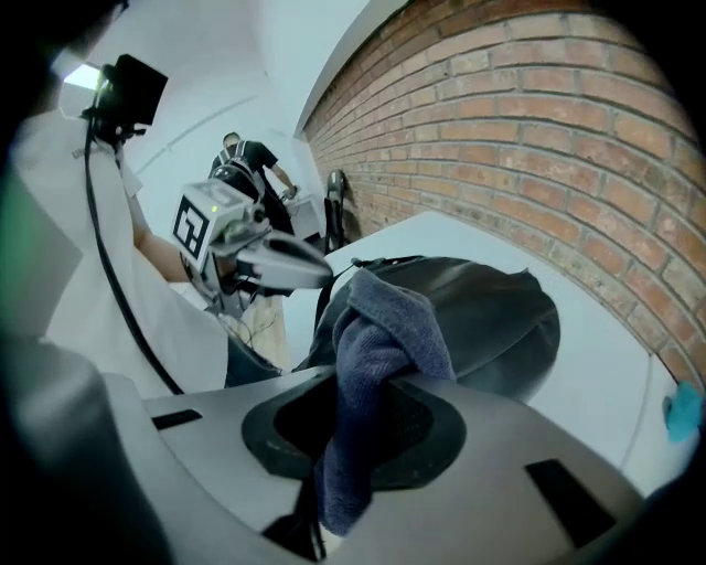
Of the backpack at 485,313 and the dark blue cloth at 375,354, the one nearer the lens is the dark blue cloth.
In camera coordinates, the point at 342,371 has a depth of 91 millimetres.
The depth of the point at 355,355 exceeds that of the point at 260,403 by 38 millimetres.
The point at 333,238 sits 1693 millimetres from the camera.
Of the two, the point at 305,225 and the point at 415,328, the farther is the point at 305,225.
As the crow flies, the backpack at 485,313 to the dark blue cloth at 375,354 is 120 millimetres.
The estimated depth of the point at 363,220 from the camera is 1301 millimetres.
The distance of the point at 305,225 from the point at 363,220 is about 1380 millimetres.
